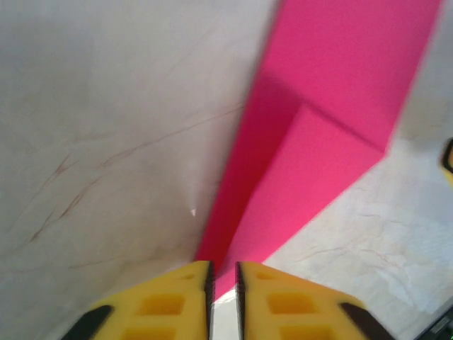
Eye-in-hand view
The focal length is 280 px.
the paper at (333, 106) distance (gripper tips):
8.5 cm
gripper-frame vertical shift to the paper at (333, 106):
4.4 cm up
